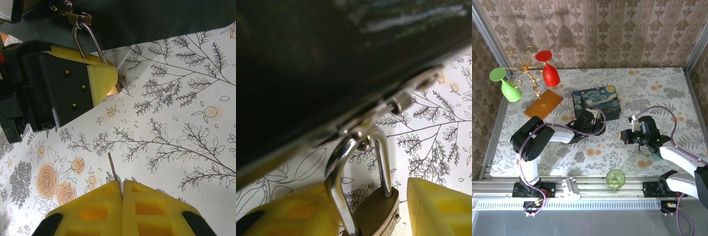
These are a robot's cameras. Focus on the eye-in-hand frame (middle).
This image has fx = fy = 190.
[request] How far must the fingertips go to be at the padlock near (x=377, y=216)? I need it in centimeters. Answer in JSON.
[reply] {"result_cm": 1.3}
